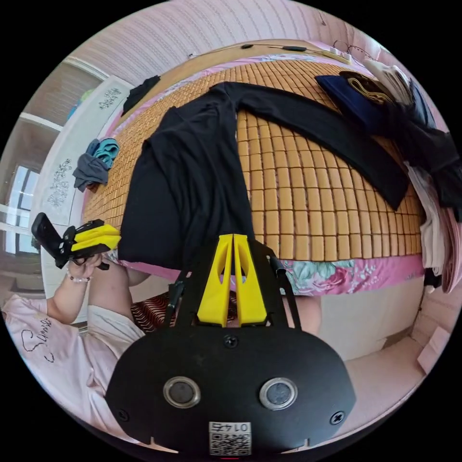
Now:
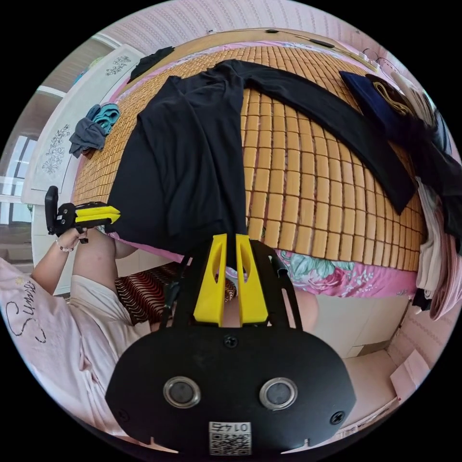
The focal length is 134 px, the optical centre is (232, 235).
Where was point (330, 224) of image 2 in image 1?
[325, 228]
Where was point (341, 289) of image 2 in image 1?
[346, 286]
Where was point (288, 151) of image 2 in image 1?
[278, 170]
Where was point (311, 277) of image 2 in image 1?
[315, 280]
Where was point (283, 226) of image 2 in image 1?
[281, 238]
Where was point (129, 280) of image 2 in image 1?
[145, 305]
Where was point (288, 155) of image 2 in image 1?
[278, 173]
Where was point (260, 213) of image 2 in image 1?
[259, 230]
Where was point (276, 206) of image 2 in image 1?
[273, 221]
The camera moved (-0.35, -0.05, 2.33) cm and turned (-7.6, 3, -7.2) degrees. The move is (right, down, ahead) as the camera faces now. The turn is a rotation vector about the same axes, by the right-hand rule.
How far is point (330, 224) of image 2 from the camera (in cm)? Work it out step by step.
Same point in image 1: (325, 228)
Lens distortion: too large to triangulate
Depth by eye ≈ 15.6 cm
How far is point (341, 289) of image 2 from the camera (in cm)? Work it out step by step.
Same point in image 1: (346, 286)
Lens distortion: too large to triangulate
Depth by eye ≈ 16.2 cm
